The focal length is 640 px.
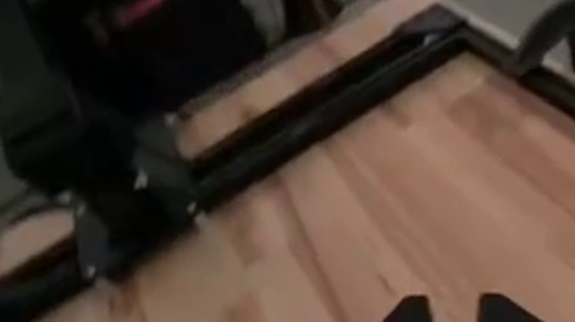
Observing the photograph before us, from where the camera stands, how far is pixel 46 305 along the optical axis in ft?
2.10

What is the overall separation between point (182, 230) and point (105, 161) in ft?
0.35

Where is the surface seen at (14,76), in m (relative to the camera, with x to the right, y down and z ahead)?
(-0.198, -0.061, 0.520)

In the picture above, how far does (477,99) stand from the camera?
590 millimetres

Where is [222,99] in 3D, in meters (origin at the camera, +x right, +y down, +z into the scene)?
(-0.074, -0.071, 0.796)

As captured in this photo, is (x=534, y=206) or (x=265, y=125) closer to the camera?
(x=534, y=206)

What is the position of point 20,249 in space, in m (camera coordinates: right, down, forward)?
(-0.279, 0.096, 0.731)

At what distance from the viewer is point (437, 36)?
0.67 m

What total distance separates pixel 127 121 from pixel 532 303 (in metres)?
0.38

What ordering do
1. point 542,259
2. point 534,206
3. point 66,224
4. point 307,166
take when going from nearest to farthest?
point 542,259 < point 534,206 < point 307,166 < point 66,224

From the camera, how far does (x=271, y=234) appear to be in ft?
1.90

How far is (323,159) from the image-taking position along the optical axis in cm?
62.9

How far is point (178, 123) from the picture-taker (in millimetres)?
802

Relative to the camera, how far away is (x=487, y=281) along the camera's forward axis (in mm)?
435

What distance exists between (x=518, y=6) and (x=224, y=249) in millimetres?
1916

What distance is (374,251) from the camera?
1.663 feet

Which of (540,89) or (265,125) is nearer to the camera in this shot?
(540,89)

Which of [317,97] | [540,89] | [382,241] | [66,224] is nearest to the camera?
[382,241]

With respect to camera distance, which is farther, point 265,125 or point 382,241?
point 265,125

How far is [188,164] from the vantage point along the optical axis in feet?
2.22

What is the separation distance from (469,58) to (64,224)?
461 millimetres

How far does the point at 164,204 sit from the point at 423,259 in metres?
0.27

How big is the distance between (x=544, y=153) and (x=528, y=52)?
102 millimetres
